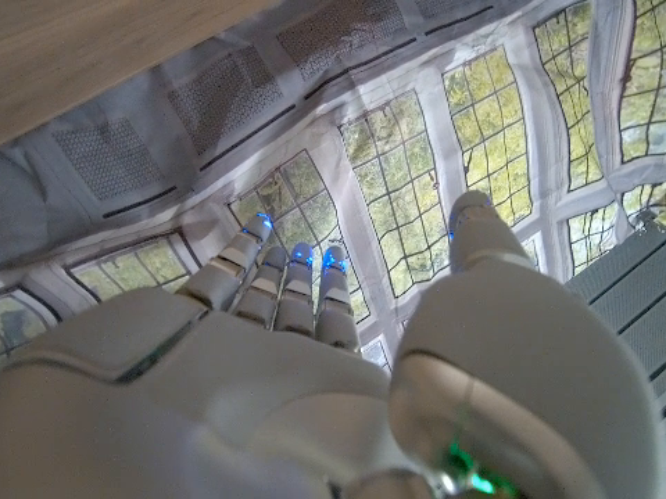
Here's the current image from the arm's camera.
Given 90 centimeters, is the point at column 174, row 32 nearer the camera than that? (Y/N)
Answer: Y
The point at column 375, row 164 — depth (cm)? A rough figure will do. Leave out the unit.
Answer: 56
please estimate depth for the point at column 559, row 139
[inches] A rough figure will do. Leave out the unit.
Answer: 28
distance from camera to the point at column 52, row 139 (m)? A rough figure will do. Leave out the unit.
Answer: 0.47
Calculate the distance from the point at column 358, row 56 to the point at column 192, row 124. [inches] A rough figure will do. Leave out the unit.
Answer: 12
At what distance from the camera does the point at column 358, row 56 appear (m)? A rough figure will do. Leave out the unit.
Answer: 0.53
